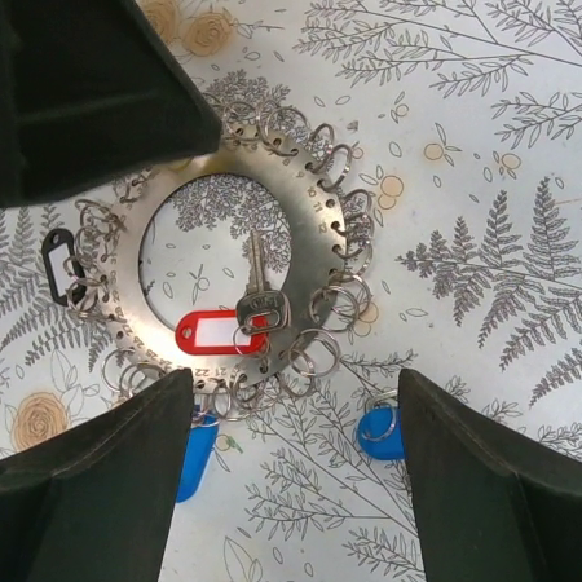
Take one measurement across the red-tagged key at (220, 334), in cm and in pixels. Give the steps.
Real size: about 2.2 cm
Endpoints: (220, 311), (220, 355)
Size in the image = 355 - 311 = 44 px
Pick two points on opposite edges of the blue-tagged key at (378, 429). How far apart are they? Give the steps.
Real size: about 2.7 cm
Endpoints: (374, 396), (382, 459)
Size in the image = sqrt((382 - 374)^2 + (459 - 396)^2) = 64 px
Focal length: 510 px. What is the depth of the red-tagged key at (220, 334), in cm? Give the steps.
Distance = focal length * real size / size in the image = 510 * 2.2 / 44 = 25.5 cm
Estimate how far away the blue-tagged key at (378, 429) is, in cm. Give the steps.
Distance = focal length * real size / size in the image = 510 * 2.7 / 64 = 21.5 cm
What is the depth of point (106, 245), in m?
0.281
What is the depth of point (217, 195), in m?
0.266
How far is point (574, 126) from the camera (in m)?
0.215
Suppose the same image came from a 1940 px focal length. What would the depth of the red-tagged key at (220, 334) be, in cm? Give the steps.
Distance = focal length * real size / size in the image = 1940 * 2.2 / 44 = 97.0 cm
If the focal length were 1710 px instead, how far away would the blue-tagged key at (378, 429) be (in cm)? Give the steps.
Distance = focal length * real size / size in the image = 1710 * 2.7 / 64 = 72.1 cm
